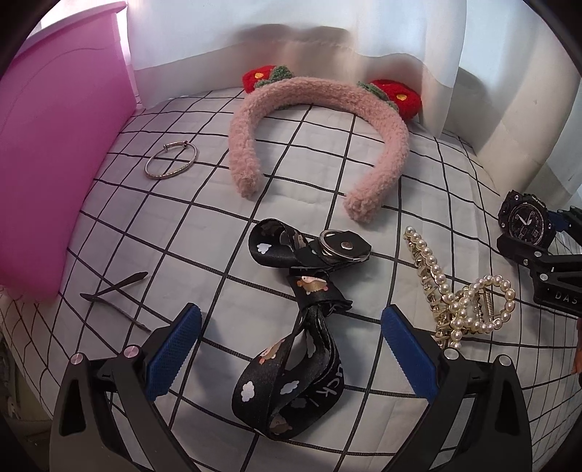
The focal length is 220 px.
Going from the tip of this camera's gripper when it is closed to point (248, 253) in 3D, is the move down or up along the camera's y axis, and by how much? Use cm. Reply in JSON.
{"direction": "up", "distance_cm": 2.8}

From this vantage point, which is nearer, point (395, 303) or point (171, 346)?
point (171, 346)

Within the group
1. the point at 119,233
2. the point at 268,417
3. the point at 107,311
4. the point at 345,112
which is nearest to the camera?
the point at 268,417

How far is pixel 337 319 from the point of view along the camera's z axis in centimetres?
11.2

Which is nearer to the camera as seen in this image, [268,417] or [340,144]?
[268,417]

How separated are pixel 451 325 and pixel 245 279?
4.50 inches

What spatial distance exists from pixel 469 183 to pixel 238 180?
0.683ft

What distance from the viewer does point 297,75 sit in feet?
0.696

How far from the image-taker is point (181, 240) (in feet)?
0.438

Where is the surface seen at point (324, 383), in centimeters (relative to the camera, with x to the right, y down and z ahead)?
(1.4, 6.0, 7.9)

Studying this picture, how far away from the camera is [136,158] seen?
175 mm

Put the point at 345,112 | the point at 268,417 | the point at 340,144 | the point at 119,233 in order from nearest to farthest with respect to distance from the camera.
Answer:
1. the point at 268,417
2. the point at 119,233
3. the point at 340,144
4. the point at 345,112

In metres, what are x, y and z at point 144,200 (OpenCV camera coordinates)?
(-0.119, -0.033, 0.150)

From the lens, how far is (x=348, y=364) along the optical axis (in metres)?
0.101

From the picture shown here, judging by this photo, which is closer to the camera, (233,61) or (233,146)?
(233,146)

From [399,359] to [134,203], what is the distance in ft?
0.685

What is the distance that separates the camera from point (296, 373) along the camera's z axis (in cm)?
8.7

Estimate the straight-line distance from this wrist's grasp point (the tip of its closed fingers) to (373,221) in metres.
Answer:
0.073

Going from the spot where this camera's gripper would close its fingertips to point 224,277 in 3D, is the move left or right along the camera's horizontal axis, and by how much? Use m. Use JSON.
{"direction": "left", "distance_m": 0.038}

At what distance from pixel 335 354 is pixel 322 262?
0.147ft

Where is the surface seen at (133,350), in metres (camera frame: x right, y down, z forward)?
(-0.059, 0.041, 0.061)

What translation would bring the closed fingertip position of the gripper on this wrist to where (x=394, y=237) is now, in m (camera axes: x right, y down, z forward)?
(0.067, -0.038, 0.004)

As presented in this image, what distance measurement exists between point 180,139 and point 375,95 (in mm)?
194

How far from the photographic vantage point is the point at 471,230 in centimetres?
13.7

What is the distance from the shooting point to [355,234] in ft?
0.427

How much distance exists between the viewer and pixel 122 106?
0.192 m

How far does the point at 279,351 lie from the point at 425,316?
8.9 centimetres
